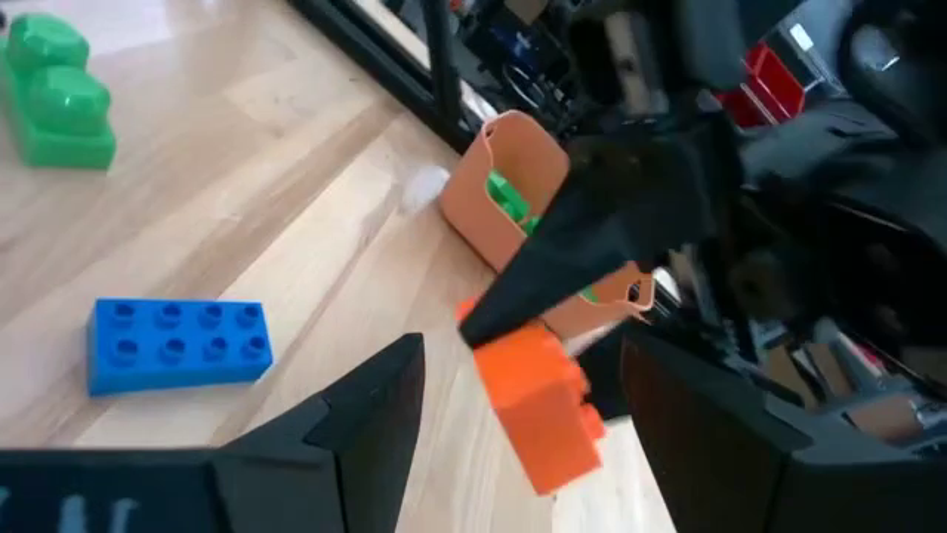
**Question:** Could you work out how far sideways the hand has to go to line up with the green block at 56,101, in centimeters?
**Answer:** Something like 19.0 cm left.

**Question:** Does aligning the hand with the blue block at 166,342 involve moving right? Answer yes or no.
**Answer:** No

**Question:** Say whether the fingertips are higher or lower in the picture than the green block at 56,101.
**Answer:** In the picture, the fingertips appear lower than the green block at 56,101.

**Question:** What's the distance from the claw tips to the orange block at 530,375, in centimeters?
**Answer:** Roughly 1.4 cm.

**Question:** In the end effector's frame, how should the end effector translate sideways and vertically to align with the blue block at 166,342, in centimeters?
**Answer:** It's 13.2 cm left and 3.6 cm down in the gripper's frame.

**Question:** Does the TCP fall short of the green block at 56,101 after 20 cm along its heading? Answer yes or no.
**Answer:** No

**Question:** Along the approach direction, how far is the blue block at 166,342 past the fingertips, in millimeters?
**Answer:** 68 mm forward.

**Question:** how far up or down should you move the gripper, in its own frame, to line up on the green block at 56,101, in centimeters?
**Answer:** It's 5.2 cm up.

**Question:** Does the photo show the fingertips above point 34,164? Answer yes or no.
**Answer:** No.

